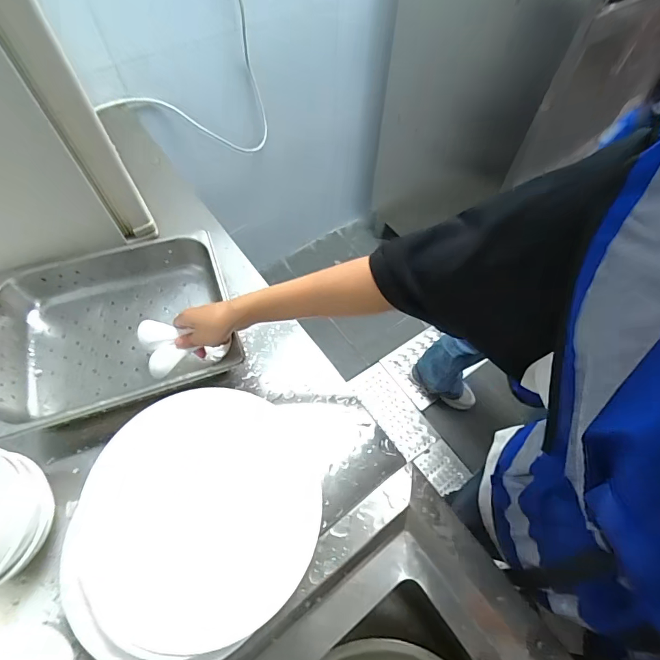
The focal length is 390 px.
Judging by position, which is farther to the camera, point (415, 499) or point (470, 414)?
point (470, 414)

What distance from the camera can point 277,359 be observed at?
133.3cm

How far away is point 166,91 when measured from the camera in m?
1.016

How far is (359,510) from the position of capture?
1.665 ft

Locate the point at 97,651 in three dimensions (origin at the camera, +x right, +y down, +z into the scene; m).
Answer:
(-0.237, 0.330, 0.406)

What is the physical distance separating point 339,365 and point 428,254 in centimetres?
111.8

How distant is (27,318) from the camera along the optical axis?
604 mm

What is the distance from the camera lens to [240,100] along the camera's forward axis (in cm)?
110.2

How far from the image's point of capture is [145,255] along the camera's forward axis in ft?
2.126

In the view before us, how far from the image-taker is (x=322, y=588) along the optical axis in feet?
1.535

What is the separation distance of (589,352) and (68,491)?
593 millimetres

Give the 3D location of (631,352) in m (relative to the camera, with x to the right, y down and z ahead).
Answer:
(0.172, 0.013, 0.216)

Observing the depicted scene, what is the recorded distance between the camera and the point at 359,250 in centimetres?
172.9

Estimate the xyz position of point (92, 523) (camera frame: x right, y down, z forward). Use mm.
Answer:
(-260, 213, 437)

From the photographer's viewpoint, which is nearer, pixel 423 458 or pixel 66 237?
pixel 66 237

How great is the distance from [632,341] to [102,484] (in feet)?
1.704

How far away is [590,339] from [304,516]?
40.4 centimetres

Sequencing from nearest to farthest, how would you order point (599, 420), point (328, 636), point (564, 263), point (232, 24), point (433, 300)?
point (599, 420)
point (564, 263)
point (433, 300)
point (328, 636)
point (232, 24)

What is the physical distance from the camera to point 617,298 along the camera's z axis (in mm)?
219

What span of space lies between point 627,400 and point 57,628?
1.908 feet

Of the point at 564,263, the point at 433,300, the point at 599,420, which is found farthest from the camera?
the point at 433,300

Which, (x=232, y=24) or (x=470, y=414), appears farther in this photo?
(x=470, y=414)

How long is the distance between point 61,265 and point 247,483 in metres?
0.427
